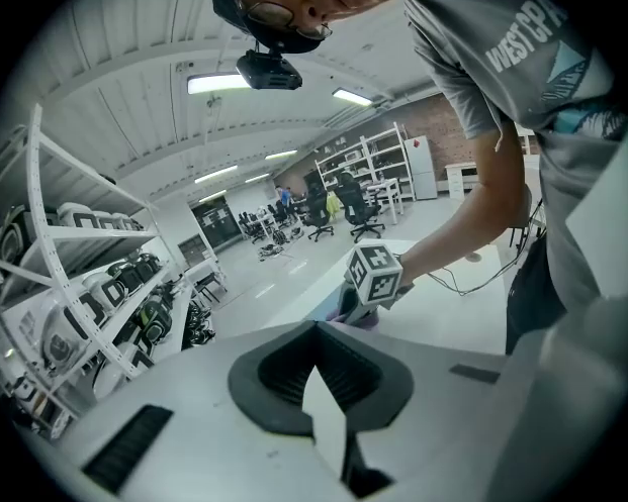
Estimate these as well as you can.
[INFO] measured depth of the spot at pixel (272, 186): 578cm
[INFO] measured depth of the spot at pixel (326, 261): 245cm
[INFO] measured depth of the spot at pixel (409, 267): 26cm
